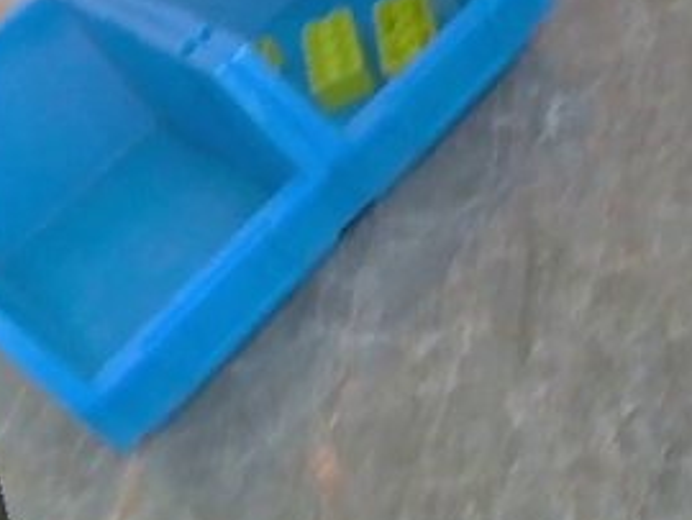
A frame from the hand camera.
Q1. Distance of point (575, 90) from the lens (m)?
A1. Roughly 0.504 m from the viewpoint.

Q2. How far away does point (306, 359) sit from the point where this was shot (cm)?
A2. I'd estimate 47.9 cm.

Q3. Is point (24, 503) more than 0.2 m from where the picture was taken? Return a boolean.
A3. true

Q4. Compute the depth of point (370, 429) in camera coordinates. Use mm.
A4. Estimated at 438 mm.

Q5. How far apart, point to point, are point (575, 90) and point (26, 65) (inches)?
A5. Straight line: 12.4 in.

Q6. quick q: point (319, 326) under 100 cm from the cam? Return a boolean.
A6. true

